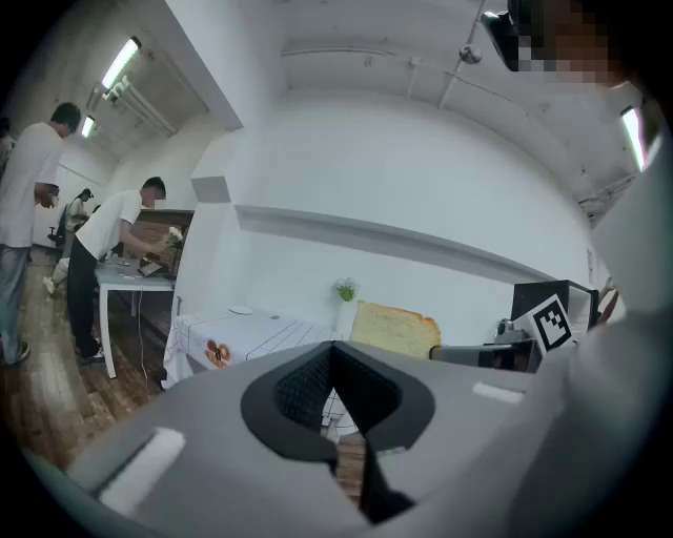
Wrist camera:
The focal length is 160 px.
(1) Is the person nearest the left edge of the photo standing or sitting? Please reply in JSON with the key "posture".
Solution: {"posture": "standing"}
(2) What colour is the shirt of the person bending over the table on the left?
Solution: White
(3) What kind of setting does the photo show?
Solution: The photo shows an indoor room with white walls, a wooden-looking floor and tables.
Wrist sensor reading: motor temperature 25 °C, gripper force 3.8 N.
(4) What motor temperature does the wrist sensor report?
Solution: The wrist sensor reports a motor temperature of 25 °C.
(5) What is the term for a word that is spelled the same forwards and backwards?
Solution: A palindrome
(6) Which is nearer to us in this shot, the bread slice located at (x=396, y=330) or pixel (x=416, y=247)?
Solution: The bread slice located at (x=396, y=330).
